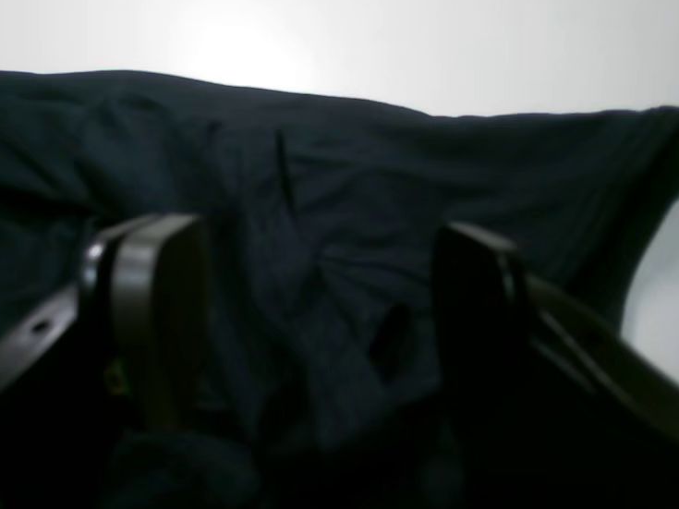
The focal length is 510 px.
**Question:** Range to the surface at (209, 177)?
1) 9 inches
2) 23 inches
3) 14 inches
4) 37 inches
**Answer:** 1

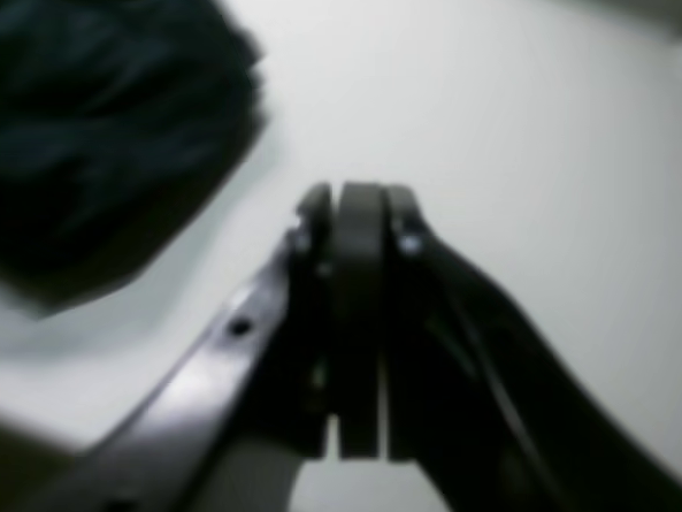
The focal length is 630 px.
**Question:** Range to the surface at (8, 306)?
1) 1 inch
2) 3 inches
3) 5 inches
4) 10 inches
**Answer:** 4

